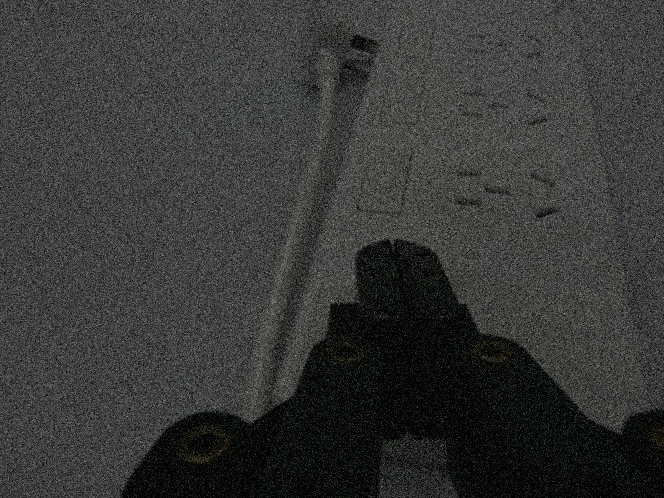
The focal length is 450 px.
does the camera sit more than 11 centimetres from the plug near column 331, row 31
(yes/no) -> Yes.
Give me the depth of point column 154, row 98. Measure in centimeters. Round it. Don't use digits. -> Twenty-three centimetres.
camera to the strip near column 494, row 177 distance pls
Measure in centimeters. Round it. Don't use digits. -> Fourteen centimetres.
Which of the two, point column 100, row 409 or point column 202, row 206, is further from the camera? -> Point column 202, row 206.
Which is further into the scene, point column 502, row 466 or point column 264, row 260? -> Point column 264, row 260.
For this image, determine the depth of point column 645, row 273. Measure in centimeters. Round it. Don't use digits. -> Fourteen centimetres.
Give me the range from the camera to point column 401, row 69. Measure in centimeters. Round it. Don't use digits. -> Eighteen centimetres.
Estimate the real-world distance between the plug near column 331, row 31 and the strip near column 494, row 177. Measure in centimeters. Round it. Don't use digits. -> Ten centimetres.
